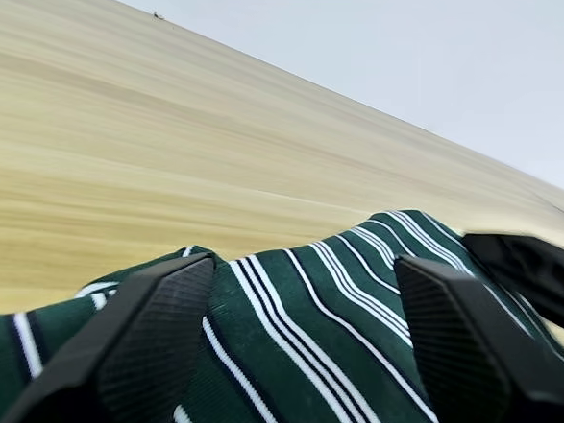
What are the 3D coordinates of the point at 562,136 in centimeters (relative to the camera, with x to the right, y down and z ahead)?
(69.7, -18.7, 69.9)

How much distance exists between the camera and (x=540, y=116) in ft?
2.20

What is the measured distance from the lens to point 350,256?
18.3 centimetres

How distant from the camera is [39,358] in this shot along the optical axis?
0.09 m

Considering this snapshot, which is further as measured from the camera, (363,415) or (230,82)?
(230,82)

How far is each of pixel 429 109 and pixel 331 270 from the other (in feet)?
1.99

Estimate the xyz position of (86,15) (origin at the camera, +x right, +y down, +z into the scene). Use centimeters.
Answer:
(-21.4, -21.5, 34.4)

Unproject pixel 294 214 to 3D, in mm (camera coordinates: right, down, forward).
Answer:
(9, 2, 212)

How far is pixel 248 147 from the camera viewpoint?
264mm

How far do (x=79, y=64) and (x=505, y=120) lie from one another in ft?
2.65

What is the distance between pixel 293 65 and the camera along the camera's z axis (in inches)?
20.96

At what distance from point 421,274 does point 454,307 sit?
14mm

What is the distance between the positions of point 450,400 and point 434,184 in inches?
15.58

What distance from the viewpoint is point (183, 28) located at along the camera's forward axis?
467mm

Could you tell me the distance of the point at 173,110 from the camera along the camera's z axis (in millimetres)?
259

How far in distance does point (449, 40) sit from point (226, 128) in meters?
0.52

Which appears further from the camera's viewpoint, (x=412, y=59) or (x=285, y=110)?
(x=412, y=59)

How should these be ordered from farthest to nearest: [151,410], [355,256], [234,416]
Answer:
1. [355,256]
2. [234,416]
3. [151,410]

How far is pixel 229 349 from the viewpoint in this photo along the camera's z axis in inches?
4.48

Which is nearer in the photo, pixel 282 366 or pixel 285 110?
pixel 282 366

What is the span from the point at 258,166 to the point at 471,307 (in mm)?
204

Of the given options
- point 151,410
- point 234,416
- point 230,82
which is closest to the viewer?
point 151,410

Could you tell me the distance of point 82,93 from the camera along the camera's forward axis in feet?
0.73
